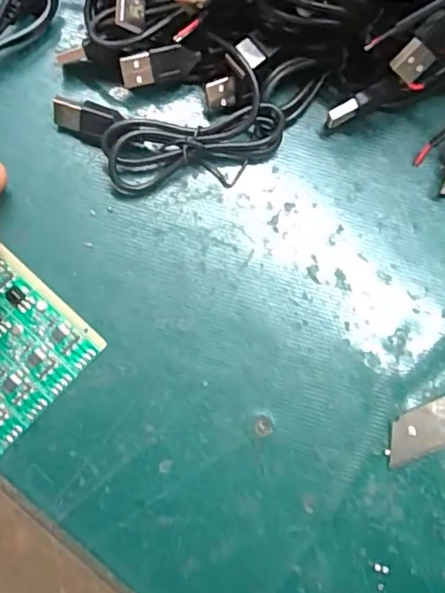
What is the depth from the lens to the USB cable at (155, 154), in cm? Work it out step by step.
Edge pixels: (54, 122), (286, 128)
Physical size across the line of sight: about 9.7 cm
Size in the image = sqrt((286 - 54)^2 + (128 - 122)^2) = 232 px
Focal length: about 570 px
Depth = focal length * physical size / size in the image = 570 * 9.7 / 232 = 23.8 cm
